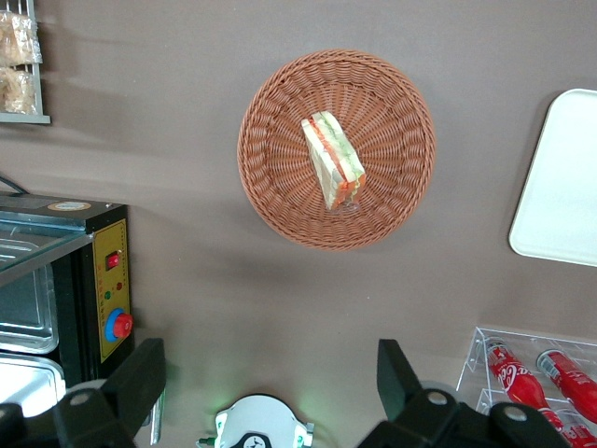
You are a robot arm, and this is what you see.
Guess how far the spot at pixel (463,67) is from the lens. Report lengths in inches. Digits only. Answer: 21.2
Give the pixel coordinates of the cream tray. Answer: (564,188)
Depth to the sandwich, please. Report lengths in inches. Digits only. Answer: 19.1
I'd like the distance from the camera to the yellow panel. Report lengths in inches. Digits only. Answer: 23.1
Find the reddish-brown wicker basket. Give the pixel, then the depth in inches. Answer: (281,188), 23.4 inches
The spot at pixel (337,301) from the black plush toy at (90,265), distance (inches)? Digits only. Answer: Not in the image.
